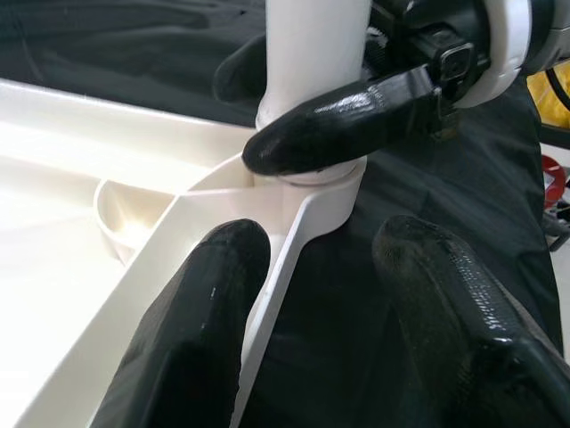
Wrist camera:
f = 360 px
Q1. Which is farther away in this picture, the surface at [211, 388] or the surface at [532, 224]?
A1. The surface at [532, 224] is farther.

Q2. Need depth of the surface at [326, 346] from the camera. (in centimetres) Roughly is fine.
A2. It's roughly 12 centimeters from the lens.

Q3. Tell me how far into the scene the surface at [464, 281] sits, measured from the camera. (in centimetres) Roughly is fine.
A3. The depth is 6 centimeters.

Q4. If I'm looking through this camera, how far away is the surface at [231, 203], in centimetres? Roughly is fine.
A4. Maybe 15 centimeters.

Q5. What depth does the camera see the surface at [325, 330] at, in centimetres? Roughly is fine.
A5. I'd estimate 13 centimeters.

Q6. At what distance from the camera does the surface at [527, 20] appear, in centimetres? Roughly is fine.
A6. Maybe 12 centimeters.

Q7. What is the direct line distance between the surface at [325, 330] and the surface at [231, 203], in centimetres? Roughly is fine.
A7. About 6 centimeters, straight-line.

